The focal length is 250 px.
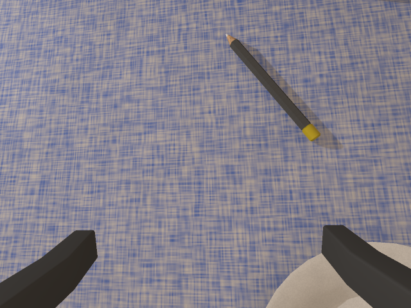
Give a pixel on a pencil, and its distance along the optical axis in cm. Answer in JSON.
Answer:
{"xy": [274, 89], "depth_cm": 18.7}

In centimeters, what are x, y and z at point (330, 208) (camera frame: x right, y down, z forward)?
(8.5, 3.8, 17.3)

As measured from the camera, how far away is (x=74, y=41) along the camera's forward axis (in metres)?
0.228

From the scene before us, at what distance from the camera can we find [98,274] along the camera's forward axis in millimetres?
183

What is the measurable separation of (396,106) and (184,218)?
172 mm

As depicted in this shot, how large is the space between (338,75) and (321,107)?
0.092 feet

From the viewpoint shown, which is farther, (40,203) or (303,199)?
(40,203)

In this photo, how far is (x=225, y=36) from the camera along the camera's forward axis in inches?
8.25

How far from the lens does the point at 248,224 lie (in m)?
0.178

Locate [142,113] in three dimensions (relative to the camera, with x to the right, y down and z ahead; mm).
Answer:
(-51, -33, 205)

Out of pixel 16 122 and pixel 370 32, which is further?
pixel 16 122

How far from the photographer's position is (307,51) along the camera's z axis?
0.198m

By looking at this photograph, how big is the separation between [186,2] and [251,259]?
0.710ft

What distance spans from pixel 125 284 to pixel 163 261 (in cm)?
3.2

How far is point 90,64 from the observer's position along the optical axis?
0.221 meters

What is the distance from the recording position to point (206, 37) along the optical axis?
212 millimetres

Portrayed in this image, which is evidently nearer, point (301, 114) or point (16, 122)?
point (301, 114)

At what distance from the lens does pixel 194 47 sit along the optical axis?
0.211 metres
